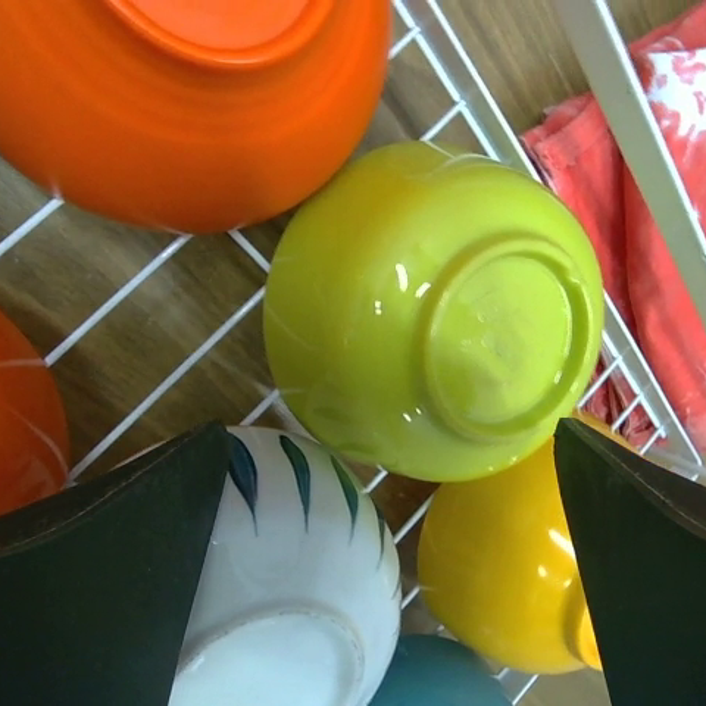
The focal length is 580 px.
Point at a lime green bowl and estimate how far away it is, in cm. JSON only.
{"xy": [434, 300], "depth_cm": 14.6}
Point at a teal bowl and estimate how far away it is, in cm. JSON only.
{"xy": [431, 672], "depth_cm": 21.7}
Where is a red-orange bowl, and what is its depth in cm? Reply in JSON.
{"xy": [187, 116], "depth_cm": 11.5}
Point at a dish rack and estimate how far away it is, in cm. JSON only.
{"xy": [425, 33], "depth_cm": 17.7}
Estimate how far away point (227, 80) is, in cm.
11.1
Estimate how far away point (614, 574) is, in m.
0.105
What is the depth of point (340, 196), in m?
0.160
